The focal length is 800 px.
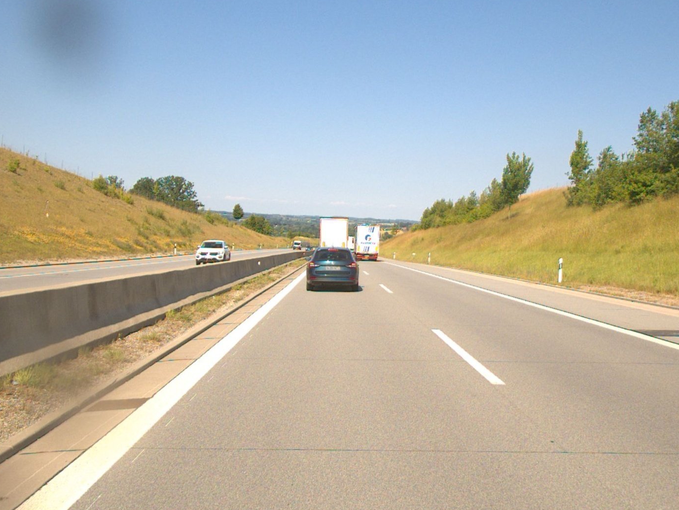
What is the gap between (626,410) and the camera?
7611 mm

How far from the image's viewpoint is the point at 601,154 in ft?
230

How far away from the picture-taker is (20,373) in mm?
8091

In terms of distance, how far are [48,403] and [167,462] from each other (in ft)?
7.85

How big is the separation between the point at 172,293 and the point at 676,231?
23.7 meters

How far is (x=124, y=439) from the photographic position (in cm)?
636

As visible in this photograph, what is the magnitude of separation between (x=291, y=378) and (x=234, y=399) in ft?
4.92

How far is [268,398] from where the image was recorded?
26.5 feet

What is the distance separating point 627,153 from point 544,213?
1750 centimetres

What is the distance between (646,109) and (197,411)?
5238 centimetres

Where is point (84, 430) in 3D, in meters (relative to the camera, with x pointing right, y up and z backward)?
(-2.14, -1.40, -6.74)

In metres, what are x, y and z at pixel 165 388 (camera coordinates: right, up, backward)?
(-1.84, -1.35, -8.50)

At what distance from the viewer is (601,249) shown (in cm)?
4030

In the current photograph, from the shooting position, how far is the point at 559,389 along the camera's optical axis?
8744 mm

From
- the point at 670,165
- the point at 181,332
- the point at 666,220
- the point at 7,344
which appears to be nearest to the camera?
the point at 7,344

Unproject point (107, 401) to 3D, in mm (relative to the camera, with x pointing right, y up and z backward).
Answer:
(-2354, -1411, -8163)

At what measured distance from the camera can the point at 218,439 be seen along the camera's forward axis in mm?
6377

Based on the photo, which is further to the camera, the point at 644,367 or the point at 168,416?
the point at 644,367

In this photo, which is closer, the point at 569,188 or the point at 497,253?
the point at 497,253

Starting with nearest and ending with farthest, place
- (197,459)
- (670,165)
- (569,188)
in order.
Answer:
(197,459), (670,165), (569,188)

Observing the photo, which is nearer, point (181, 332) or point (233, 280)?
point (181, 332)

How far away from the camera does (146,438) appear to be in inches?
253

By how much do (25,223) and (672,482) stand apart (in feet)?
190
